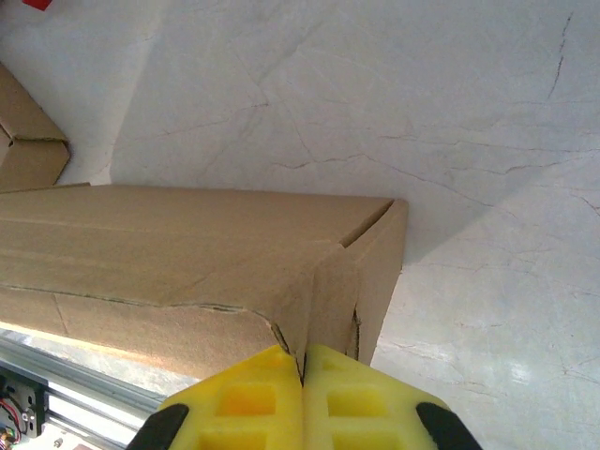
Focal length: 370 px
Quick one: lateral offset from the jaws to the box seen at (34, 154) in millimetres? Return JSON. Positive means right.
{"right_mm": -241}
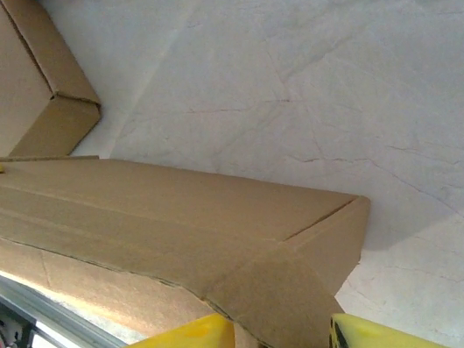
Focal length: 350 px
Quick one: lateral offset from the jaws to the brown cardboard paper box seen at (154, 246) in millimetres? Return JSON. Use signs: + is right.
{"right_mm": -45}
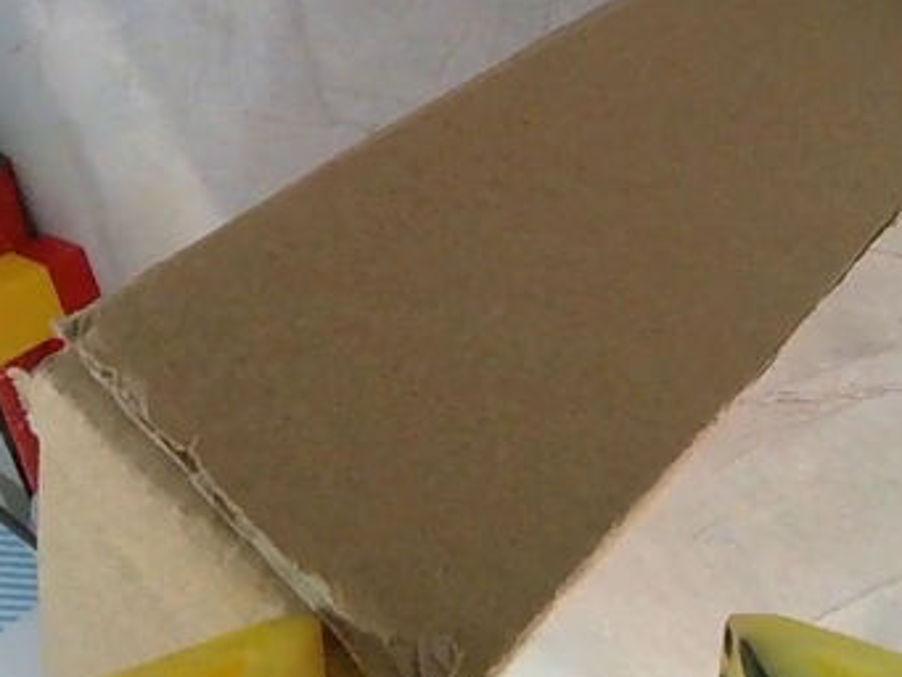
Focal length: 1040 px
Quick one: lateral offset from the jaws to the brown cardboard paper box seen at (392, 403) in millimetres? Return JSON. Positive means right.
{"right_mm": -13}
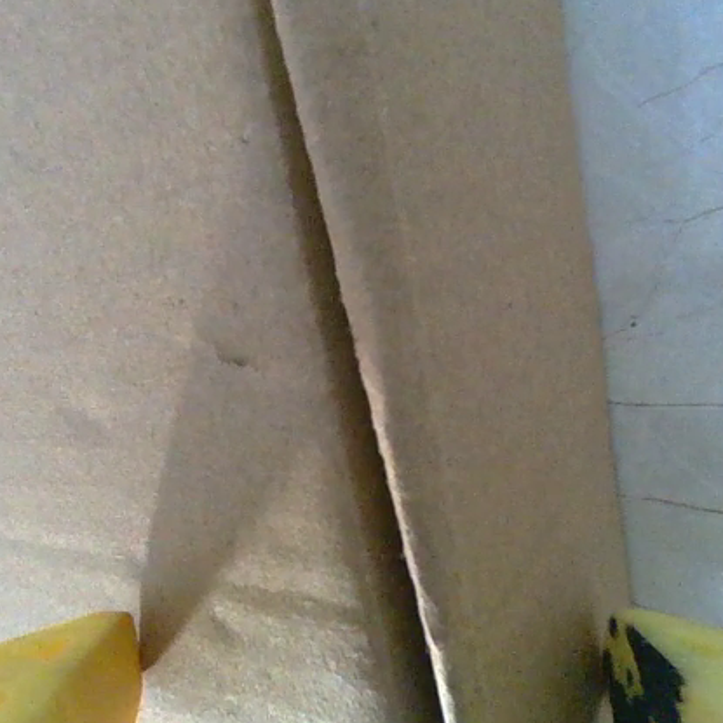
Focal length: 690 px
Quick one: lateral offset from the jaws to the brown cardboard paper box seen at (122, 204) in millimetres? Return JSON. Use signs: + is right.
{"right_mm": -30}
